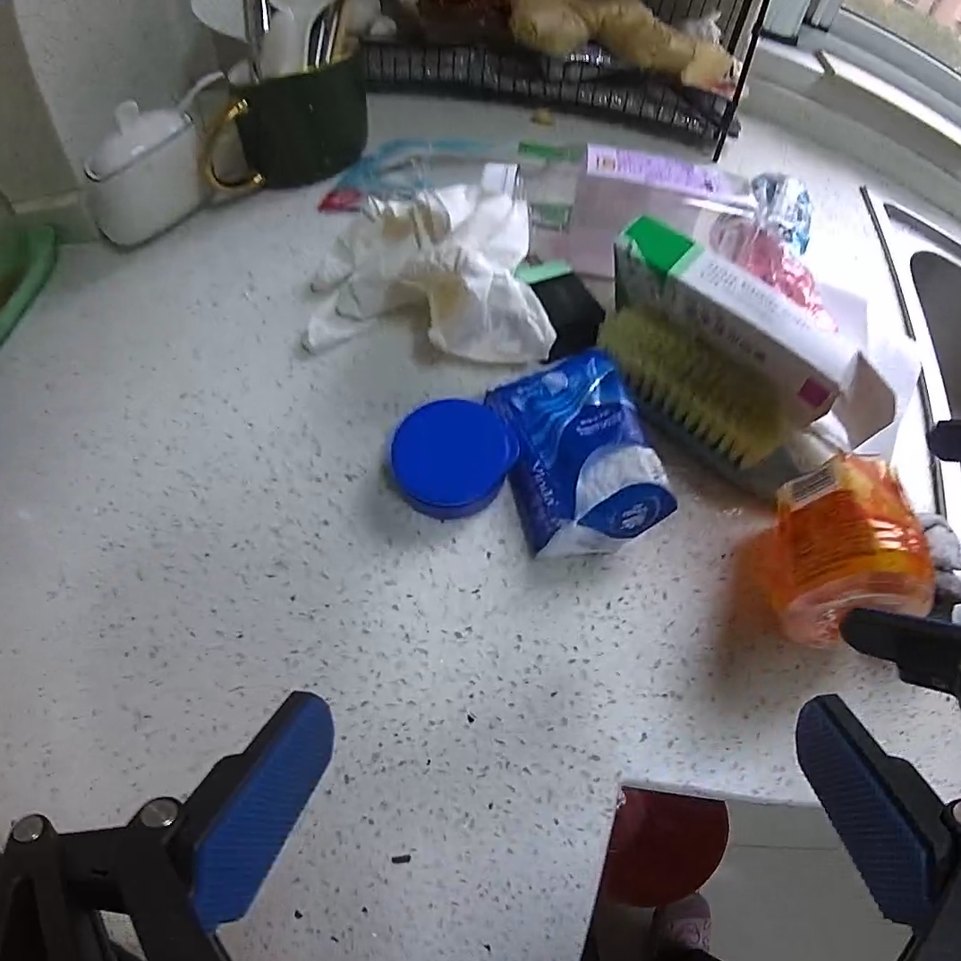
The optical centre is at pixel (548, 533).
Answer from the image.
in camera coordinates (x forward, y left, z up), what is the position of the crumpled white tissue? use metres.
(0.182, 0.042, 0.094)
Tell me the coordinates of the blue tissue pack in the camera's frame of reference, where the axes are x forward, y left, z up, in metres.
(0.189, -0.007, 0.027)
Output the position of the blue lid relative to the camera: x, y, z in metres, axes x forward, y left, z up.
(0.188, 0.039, 0.029)
